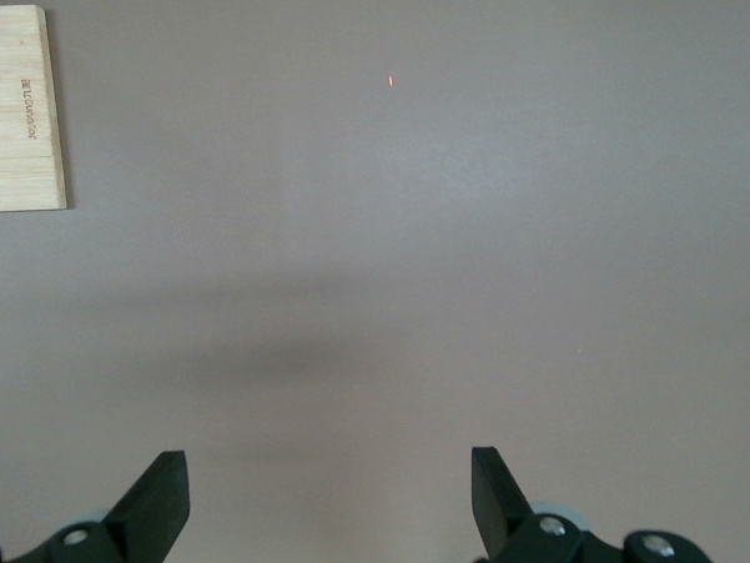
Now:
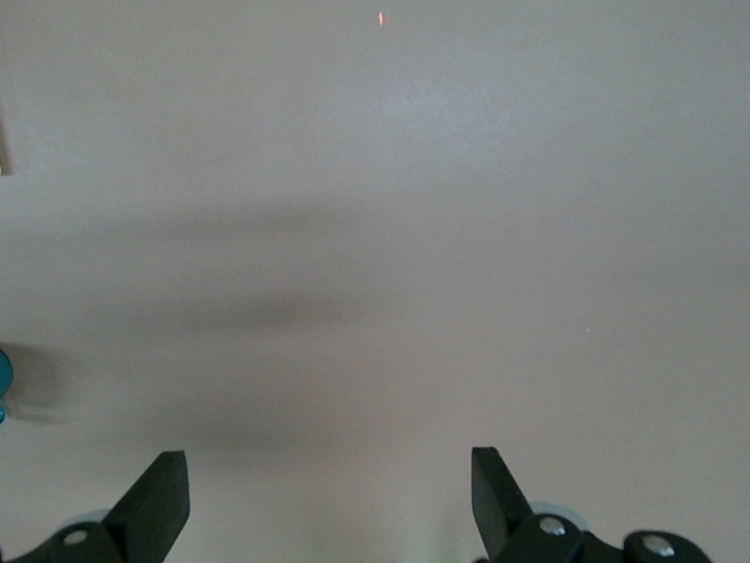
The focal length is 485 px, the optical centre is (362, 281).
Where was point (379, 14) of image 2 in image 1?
[389, 77]
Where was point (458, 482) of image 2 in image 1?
[463, 497]
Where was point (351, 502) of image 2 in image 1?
[361, 515]
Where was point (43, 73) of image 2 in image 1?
[108, 124]
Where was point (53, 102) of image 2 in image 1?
[114, 149]
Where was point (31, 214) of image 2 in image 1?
[88, 242]
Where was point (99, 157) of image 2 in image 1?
[149, 194]
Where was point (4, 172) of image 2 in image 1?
[69, 206]
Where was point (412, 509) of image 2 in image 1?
[419, 524]
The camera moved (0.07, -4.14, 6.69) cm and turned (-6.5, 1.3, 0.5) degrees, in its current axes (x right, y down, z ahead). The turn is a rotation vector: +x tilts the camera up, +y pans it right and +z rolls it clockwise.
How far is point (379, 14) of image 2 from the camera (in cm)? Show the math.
Same point in image 1: (389, 77)
Lens distortion: small
Without the rotation = (389, 77) rotated by (6.5, -1.3, -0.5) degrees = (377, 9)
Disparity in y = 9 - 14 = -5 px, too small to triangulate
Estimated depth: about 47.7 cm
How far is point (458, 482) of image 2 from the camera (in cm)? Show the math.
Same point in image 1: (463, 497)
Lens distortion: small
Without the rotation = (463, 497) rotated by (6.5, -1.3, -0.5) degrees = (449, 432)
Disparity in y = 432 - 482 = -50 px
Pixels from centre = 432 - 281 = 151 px
Depth = (focal length * move down - pixels from centre * move ahead) / disparity = (485 * (-4.14) - 151 * 6.69) / (-50) = (-2007.9 - 1010.19) / (-50) = -3018.09 / (-50) = 60.4 cm
